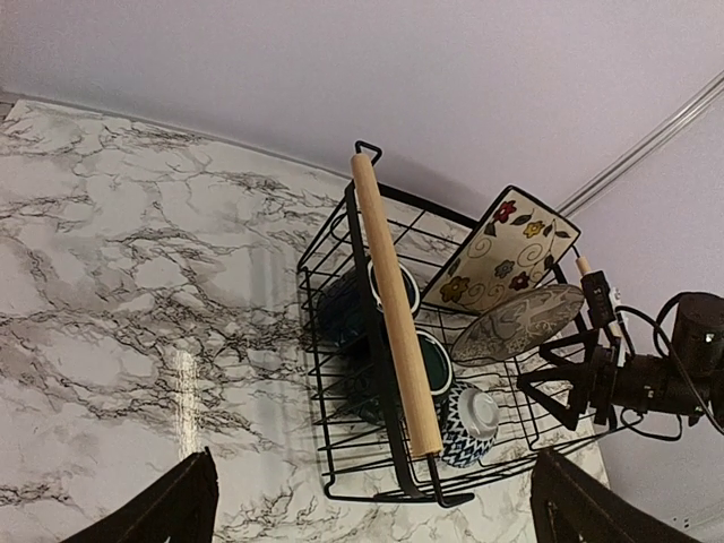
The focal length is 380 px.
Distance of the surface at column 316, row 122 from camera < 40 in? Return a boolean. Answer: true
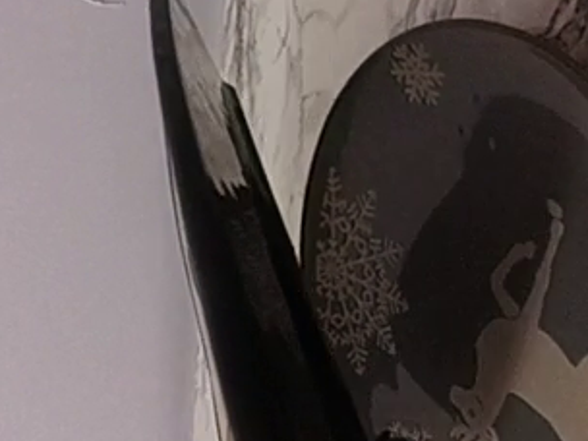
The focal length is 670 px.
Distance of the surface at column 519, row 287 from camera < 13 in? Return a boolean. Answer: true
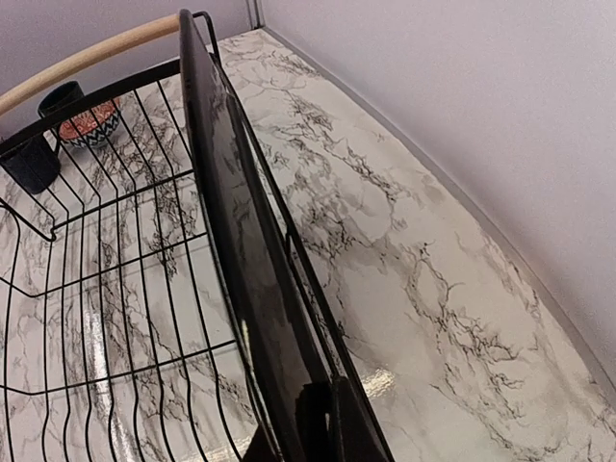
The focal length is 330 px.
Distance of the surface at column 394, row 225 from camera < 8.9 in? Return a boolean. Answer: false
